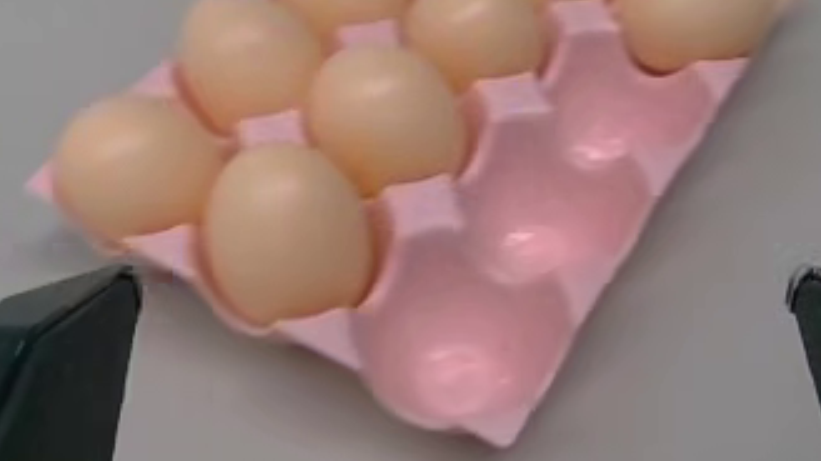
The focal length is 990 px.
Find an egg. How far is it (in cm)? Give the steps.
Location: (286, 231)
Endpoints: (266, 147), (304, 316)
Size in the image = √((304 − 266)² + (316 − 147)²) = 173 px
True size ≈ 3.9 cm
Depth = focal length × true size ÷ size in the image = 990 × 3.9 ÷ 173 = 22.3 cm
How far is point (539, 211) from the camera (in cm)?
25.8
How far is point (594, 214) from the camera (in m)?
0.252
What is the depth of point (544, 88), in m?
0.273
